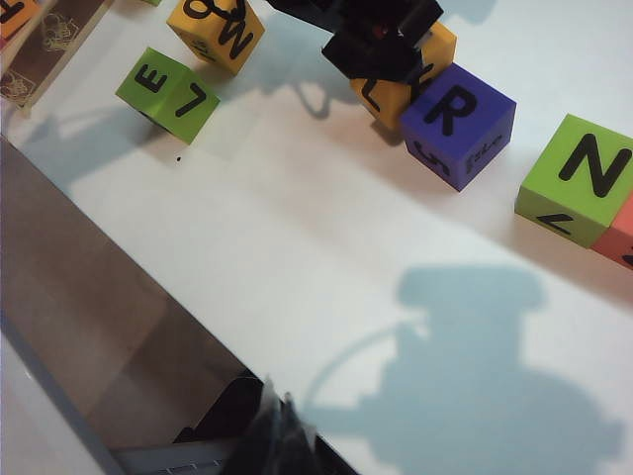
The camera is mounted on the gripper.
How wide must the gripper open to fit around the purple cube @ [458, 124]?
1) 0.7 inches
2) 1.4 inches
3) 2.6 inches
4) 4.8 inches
3
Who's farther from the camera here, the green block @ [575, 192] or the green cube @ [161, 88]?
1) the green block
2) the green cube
2
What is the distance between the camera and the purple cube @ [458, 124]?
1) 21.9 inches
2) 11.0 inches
2
